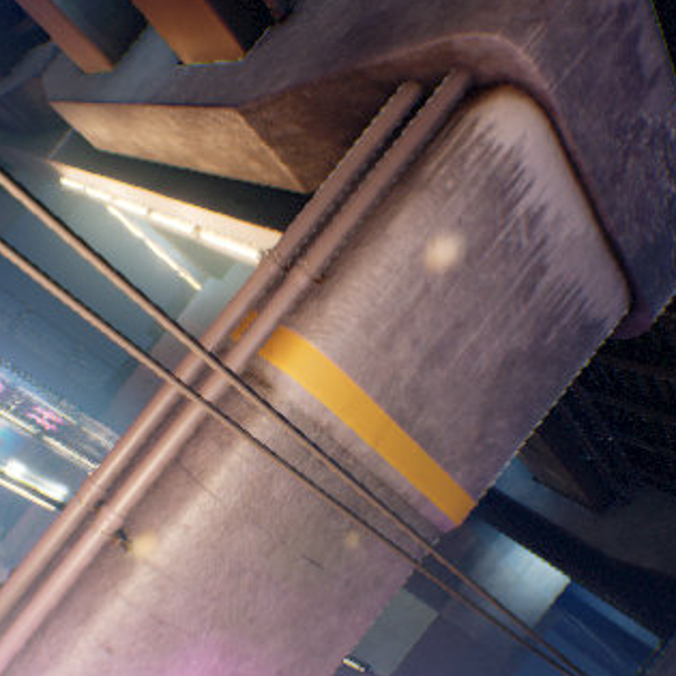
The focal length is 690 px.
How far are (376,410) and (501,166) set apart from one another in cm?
236

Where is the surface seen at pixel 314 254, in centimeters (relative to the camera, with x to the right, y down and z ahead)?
(-23, -68, 603)

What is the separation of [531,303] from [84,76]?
11.7 meters

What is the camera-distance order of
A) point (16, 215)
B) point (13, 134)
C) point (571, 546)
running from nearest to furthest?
point (571, 546)
point (13, 134)
point (16, 215)

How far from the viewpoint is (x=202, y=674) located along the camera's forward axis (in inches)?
239

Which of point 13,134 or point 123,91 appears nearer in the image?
point 123,91

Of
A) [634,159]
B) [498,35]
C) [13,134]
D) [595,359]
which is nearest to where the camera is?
[498,35]

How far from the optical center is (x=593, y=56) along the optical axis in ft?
21.1

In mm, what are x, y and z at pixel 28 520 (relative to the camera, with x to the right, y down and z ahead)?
(-12568, 7436, 26114)

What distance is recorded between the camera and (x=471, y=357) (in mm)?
6781

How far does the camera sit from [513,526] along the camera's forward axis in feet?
66.0

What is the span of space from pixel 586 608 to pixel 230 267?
21863 mm

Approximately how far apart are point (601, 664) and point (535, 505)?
5696cm

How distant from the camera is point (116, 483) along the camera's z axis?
251 inches

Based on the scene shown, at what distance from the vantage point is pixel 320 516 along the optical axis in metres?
6.34

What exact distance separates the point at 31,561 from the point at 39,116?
18.1 meters

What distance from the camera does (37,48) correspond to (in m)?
22.3

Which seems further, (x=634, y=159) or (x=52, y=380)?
(x=52, y=380)

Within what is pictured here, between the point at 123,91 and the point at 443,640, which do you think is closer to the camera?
the point at 123,91

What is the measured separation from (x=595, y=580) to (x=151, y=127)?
15.2 metres

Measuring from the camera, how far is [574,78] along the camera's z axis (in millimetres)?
6361

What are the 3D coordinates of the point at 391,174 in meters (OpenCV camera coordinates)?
(0.43, -1.36, 6.21)

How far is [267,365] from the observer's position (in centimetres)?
594
